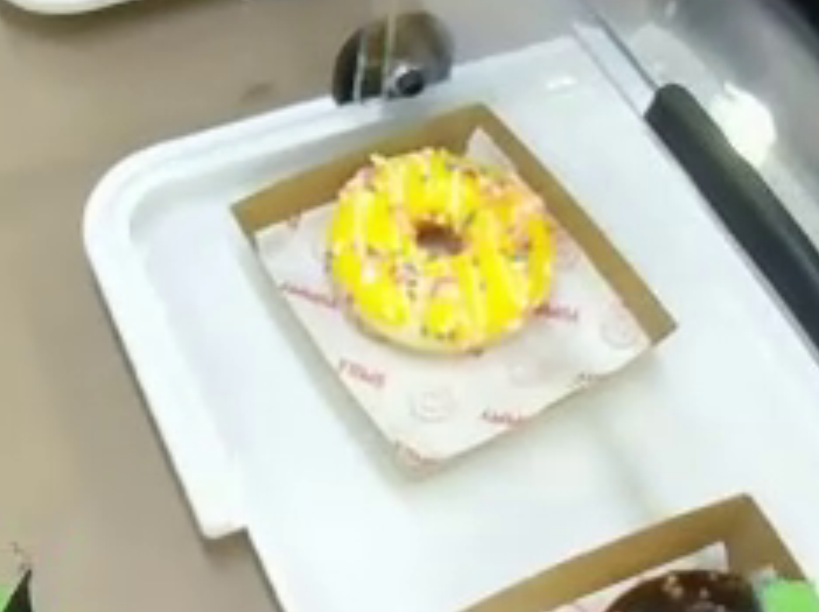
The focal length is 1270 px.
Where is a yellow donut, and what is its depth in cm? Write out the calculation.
Pixel: (442, 243)
Opposite edges: (330, 251), (551, 251)
Size in the image = 551 - 330 = 221 px
Actual size ~ 9.0 cm
Distance = focal length * actual size / size in the image = 1270 * 9.0 / 221 = 51.7 cm
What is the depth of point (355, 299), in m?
0.51
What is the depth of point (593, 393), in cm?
50.6
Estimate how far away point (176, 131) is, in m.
0.58
